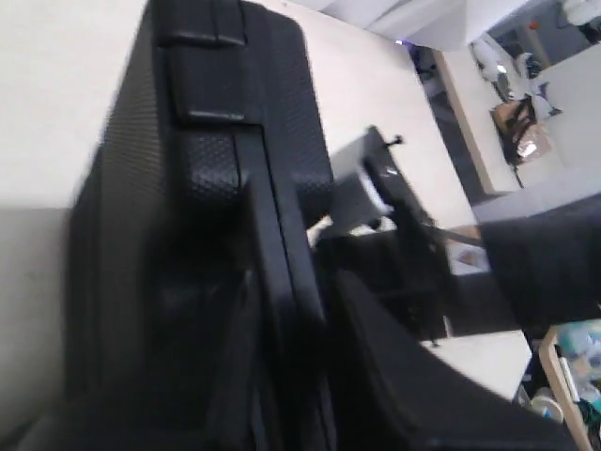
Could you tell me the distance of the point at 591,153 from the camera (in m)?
1.832

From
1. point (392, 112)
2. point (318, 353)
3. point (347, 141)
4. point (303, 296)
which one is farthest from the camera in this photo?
point (392, 112)

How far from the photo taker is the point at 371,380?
0.067 metres

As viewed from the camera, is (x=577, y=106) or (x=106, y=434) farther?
(x=577, y=106)

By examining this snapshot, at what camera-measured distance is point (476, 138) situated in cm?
114.4

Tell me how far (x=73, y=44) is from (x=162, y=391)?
1.268 feet

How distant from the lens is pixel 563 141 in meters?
1.900

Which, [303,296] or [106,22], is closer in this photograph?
[303,296]

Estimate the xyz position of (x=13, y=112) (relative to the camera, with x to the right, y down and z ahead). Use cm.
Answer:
(-19.3, -6.3, 31.7)

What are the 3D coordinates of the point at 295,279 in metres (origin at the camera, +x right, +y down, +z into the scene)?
(-0.001, 0.017, 0.102)

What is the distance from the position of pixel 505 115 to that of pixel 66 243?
4.289ft

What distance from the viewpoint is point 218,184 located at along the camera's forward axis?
10.7 cm

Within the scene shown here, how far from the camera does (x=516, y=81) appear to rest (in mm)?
1797

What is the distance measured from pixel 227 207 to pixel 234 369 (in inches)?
1.88

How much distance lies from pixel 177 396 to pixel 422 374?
0.112ft

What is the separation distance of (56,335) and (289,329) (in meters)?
0.239

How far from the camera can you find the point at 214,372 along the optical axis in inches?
2.68

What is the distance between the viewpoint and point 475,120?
120.0 centimetres

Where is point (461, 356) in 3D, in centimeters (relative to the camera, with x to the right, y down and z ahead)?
(22.8, 21.3, 65.3)

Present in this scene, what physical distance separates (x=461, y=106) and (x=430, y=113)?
9.94 inches

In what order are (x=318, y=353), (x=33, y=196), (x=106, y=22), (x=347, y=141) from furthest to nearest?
(x=347, y=141) → (x=106, y=22) → (x=33, y=196) → (x=318, y=353)

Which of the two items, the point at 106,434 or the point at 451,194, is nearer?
the point at 106,434

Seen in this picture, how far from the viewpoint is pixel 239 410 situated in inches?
2.34
